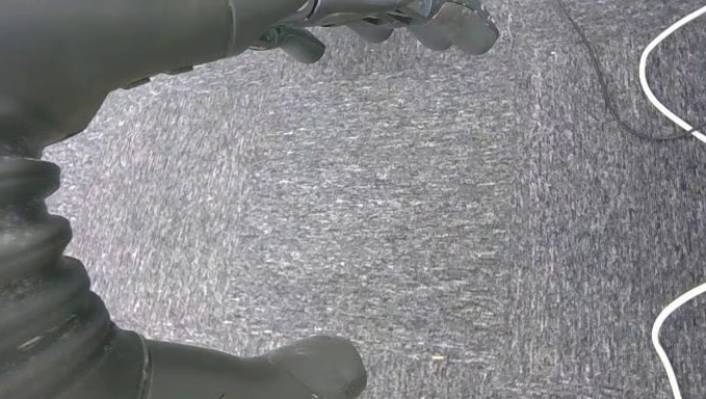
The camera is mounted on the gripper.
does the carpet at 443,256 sit closer to the lens than point 368,126 does
A: Yes
B: No
A
Say the depth of point 527,314.
A: 0.914 m
B: 0.557 m
B
Which is the more faraway one, point 695,173 or point 606,81?
A: point 695,173
B: point 606,81
B
What's the range from the camera to point 403,90?
A: 0.752 m
B: 0.185 m
C: 0.373 m
A
